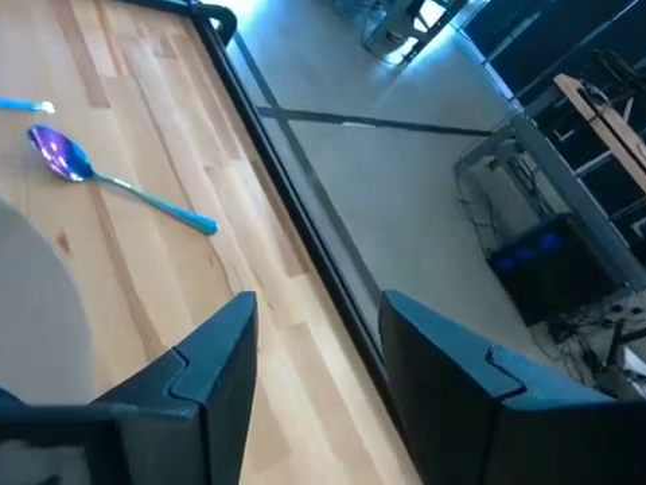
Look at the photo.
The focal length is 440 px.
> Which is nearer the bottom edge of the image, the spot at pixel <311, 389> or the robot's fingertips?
the spot at pixel <311, 389>
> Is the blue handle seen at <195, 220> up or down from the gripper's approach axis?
down
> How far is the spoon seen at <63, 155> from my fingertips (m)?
0.388 metres
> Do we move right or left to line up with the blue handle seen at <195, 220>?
left
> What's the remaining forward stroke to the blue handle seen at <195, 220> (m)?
0.359 metres
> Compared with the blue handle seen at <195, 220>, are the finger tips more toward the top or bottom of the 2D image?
bottom
